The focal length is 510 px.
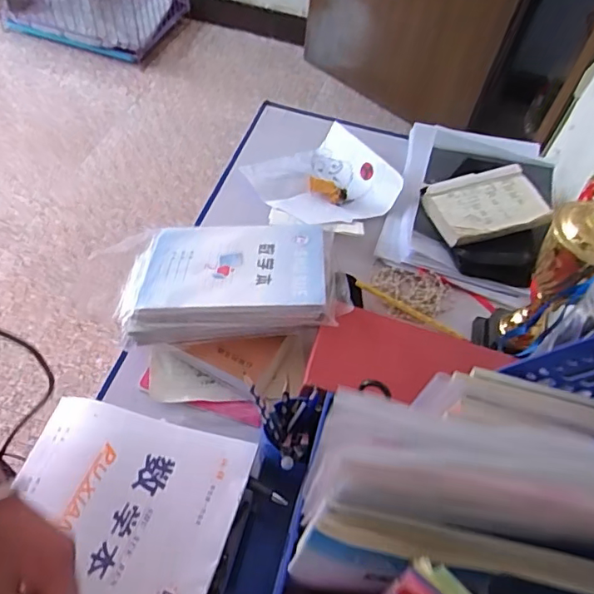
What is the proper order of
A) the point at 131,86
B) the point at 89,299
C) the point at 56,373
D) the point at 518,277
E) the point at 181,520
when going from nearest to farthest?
the point at 181,520
the point at 518,277
the point at 56,373
the point at 89,299
the point at 131,86

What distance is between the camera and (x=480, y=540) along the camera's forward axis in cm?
27.4

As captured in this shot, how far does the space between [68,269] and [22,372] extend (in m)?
0.291

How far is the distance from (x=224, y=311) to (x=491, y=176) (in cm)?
45.7

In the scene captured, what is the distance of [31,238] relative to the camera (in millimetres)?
1376

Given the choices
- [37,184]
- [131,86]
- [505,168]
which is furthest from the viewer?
[131,86]

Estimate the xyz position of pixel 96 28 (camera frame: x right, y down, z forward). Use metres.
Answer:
(-0.660, -0.885, 1.698)

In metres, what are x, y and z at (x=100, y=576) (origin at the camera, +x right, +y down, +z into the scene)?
(-0.171, 0.243, 0.447)

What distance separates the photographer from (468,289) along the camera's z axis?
71.0 cm

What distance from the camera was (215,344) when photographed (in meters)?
0.578

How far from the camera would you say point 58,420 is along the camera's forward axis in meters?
0.561

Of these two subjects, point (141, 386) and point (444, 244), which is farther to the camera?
point (444, 244)

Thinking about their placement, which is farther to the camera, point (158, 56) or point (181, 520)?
point (158, 56)

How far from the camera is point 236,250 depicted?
24.61 inches

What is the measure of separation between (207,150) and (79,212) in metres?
0.425

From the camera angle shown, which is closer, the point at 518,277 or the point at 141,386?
the point at 141,386

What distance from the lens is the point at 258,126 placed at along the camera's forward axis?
87.5cm

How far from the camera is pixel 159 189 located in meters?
1.520

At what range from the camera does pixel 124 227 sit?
4.720 feet

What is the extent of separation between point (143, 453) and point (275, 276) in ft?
0.775

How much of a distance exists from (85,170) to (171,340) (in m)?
1.168

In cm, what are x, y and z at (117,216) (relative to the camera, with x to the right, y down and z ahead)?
(-50.7, -22.7, 145.5)

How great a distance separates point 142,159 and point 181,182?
164mm
